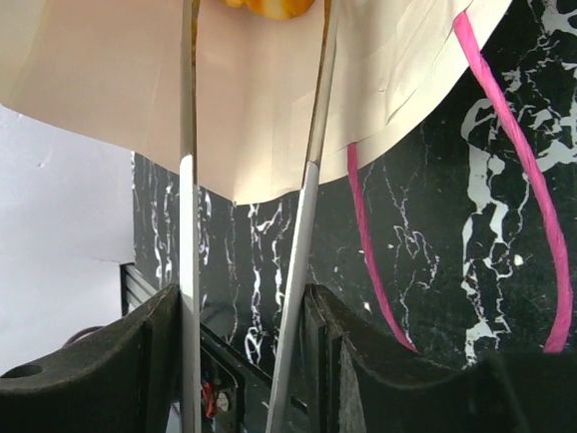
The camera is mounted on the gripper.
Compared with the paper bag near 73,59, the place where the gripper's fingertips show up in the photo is lower.
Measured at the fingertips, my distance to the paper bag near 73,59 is 123 millimetres.
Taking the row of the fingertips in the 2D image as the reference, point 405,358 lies below it.
